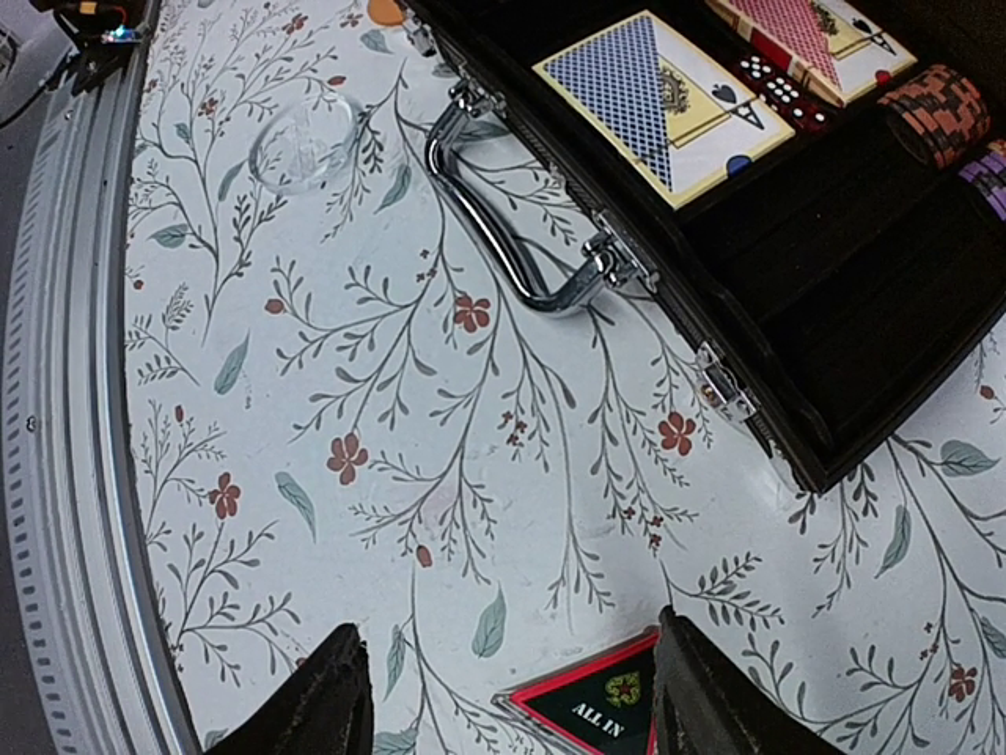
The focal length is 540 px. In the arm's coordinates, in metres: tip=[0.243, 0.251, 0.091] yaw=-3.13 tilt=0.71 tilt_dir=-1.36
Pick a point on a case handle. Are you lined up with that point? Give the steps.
Case handle: pixel (613, 263)
Going straight down, the gripper lands at: (553, 587)
Offset right in the image ≈ 0.026 m
Offset up in the image ≈ 0.105 m
Image right, in the arm's axes = (cos(yaw), sin(yaw)) = (cos(-3.13), sin(-3.13)) = (-1.000, -0.012)
Image up, in the arm's axes = (-sin(yaw), cos(yaw)) = (0.012, -1.000)
Move = offset right · image right + offset up · image up = 0.026 · (-1.000, -0.012) + 0.105 · (0.012, -1.000) = (-0.025, -0.105) m
Target = tip + move = (0.243, 0.251) + (-0.025, -0.105) = (0.218, 0.146) m
Distance to move = √((-0.025)² + (-0.105)²) = 0.108 m
Lined up (within 0.02 m)? 0.108 ≥ 0.02, so no
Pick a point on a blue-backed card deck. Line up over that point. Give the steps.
Blue-backed card deck: pixel (671, 110)
Going straight down, the gripper lands at: (553, 587)
Offset right in the image ≈ 0.056 m
Offset up in the image ≈ 0.168 m
Image right, in the arm's axes = (cos(yaw), sin(yaw)) = (cos(-3.13), sin(-3.13)) = (-1.000, -0.012)
Image up, in the arm's axes = (-sin(yaw), cos(yaw)) = (0.012, -1.000)
Move = offset right · image right + offset up · image up = 0.056 · (-1.000, -0.012) + 0.168 · (0.012, -1.000) = (-0.054, -0.169) m
Target = tip + move = (0.243, 0.251) + (-0.054, -0.169) = (0.189, 0.082) m
Distance to move = √((-0.054)² + (-0.169)²) = 0.177 m
Lined up before moving (within 0.02 m)? 0.177 ≥ 0.02, so no
